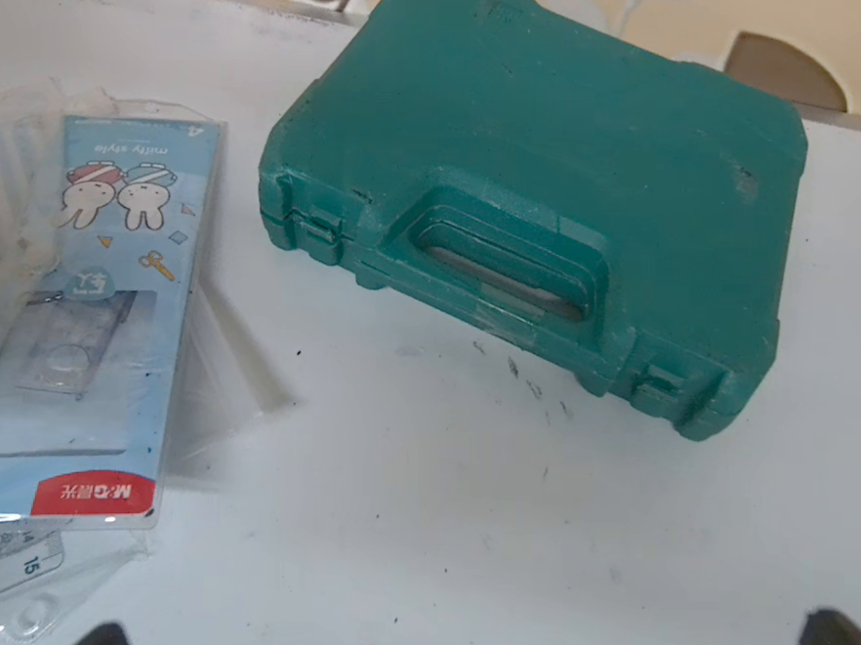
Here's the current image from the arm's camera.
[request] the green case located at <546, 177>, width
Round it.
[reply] 23cm
